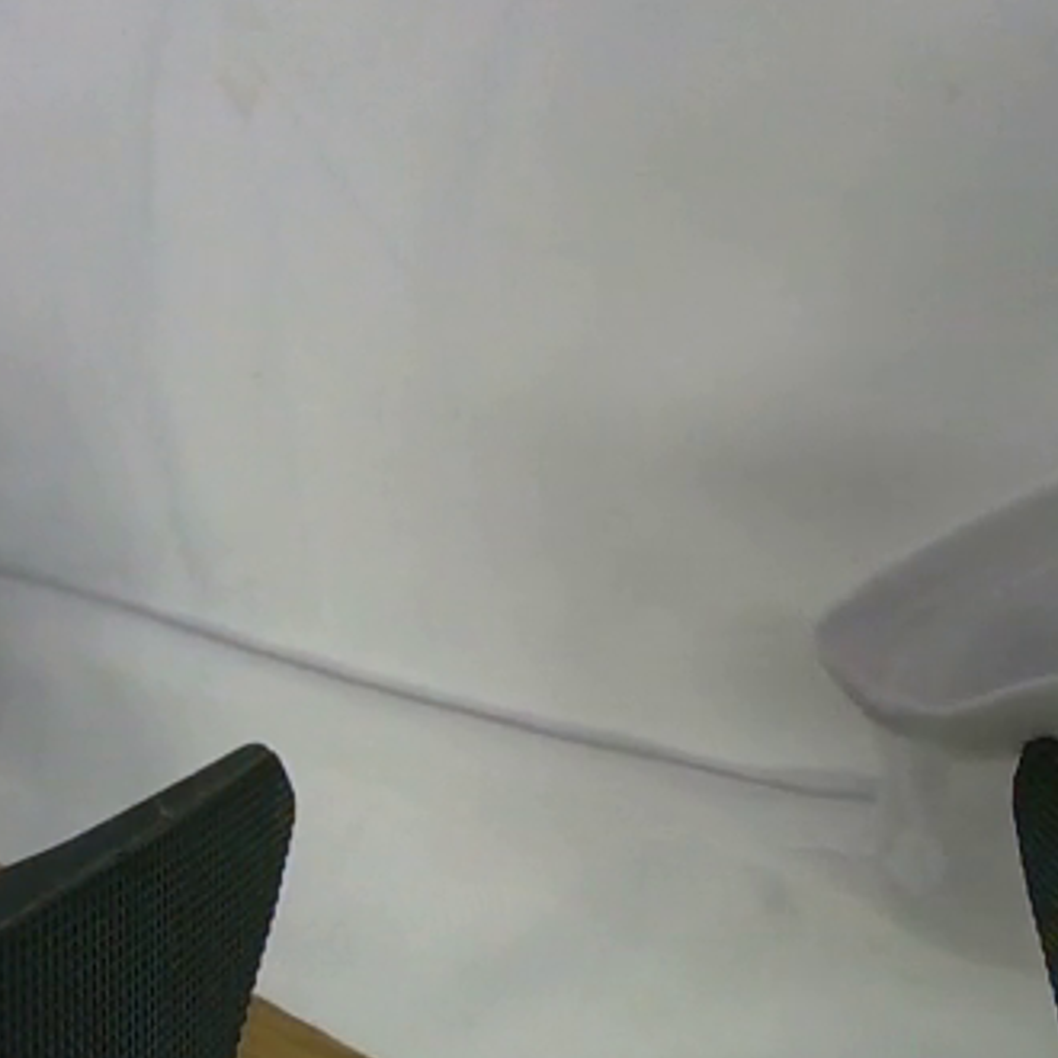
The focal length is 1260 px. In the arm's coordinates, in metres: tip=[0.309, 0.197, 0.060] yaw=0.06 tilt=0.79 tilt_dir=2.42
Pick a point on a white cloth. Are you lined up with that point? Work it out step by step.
White cloth: at (383, 296)
Going straight down, the gripper lands at: (836, 653)
Gap right in the image ≈ -0.088 m
Gap up in the image ≈ 0.047 m
Image right, in the arm's axes = (cos(yaw), sin(yaw)) = (cos(0.06), sin(0.06)) = (0.998, 0.060)
Image up, in the arm's axes = (-sin(yaw), cos(yaw)) = (-0.060, 0.998)
Move = gap right × image right + gap up × image up = -0.088 × (0.998, 0.060) + 0.047 × (-0.060, 0.998) = (-0.091, 0.042) m
Goal = tip + move = (0.309, 0.197) + (-0.091, 0.042) = (0.218, 0.239) m
Length of the move = √((-0.091)² + 0.042²) = 0.100 m
Lined up (within 0.02 m)? 0.100 ≥ 0.02, so no
